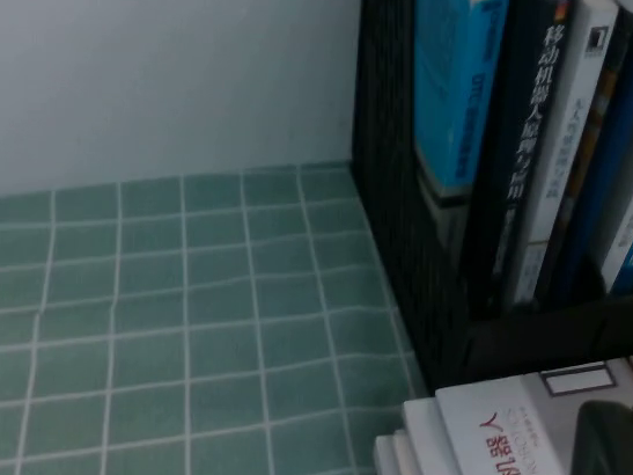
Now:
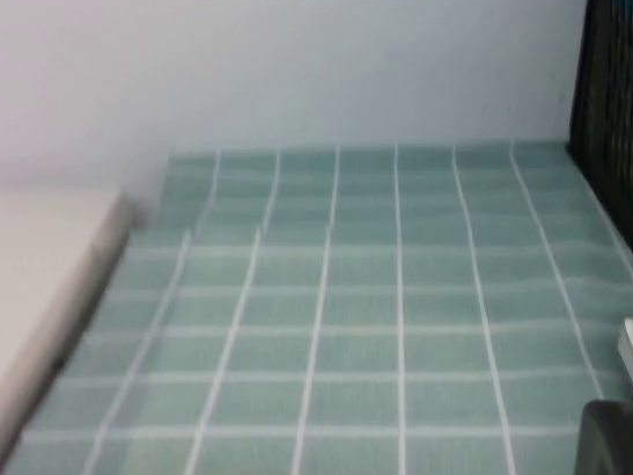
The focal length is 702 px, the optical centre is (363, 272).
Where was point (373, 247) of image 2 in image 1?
[160, 326]
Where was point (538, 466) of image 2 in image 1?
out of view
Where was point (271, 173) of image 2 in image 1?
[47, 224]
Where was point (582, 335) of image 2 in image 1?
[349, 428]
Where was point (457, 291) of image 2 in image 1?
[242, 379]
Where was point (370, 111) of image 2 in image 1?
[148, 148]
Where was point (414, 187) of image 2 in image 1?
[202, 234]
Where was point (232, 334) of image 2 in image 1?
[18, 466]
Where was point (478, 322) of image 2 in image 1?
[260, 420]
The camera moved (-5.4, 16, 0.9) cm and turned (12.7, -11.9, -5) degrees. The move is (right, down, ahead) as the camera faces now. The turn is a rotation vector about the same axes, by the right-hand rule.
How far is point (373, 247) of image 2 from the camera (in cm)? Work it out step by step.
Same point in image 1: (160, 326)
Lens distortion: small
With the camera's turn undone = (160, 326) rotated by (-12.7, 11.9, 5) degrees = (296, 471)
Shift in y = 471 - 247 = 224 px
Pixels from centre = 471 - 272 = 199 px
Depth = (focal length · move down - pixels from centre · move ahead) / shift = (702 · 16 - 199 · 0.9) / 224 = (11232 - 179.1) / 224 = 11052.9 / 224 = 49.3 cm
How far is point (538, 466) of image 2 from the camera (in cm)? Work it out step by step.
Same point in image 1: out of view, so can't triangulate
Depth ≈ 32.6 cm
